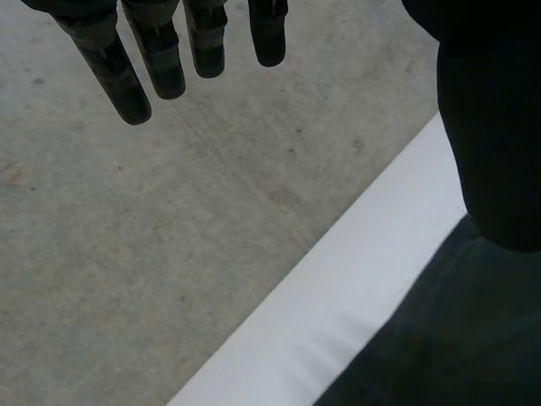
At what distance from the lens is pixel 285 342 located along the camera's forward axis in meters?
0.442

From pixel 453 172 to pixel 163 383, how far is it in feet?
1.733

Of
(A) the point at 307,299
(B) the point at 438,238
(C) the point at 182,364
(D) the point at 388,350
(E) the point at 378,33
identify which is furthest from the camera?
(E) the point at 378,33

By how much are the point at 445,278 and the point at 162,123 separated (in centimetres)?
47.7

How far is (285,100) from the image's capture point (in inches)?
26.12

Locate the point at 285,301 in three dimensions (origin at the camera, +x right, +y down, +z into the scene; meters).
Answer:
(0.023, 0.147, 0.548)

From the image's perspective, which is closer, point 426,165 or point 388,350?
point 388,350

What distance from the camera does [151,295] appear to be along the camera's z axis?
579 millimetres

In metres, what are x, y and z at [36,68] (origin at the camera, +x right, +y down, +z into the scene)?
(-0.348, -0.200, 0.555)

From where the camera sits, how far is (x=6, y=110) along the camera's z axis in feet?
1.771

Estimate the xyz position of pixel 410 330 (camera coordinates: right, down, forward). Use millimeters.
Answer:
(116, 105, 298)

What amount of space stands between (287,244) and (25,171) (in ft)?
1.377

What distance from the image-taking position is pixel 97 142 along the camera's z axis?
1.876 feet

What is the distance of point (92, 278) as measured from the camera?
1.830ft

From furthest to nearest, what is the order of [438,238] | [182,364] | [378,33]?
[378,33] > [182,364] > [438,238]

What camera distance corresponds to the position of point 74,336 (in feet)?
1.792

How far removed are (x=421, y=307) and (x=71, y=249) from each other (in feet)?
1.611

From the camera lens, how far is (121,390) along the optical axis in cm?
55.9

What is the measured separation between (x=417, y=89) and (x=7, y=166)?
737 mm

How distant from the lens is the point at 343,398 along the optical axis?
0.292m

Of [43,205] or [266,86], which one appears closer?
[43,205]

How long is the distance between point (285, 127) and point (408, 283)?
390 mm

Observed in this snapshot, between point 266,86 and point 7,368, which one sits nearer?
point 7,368
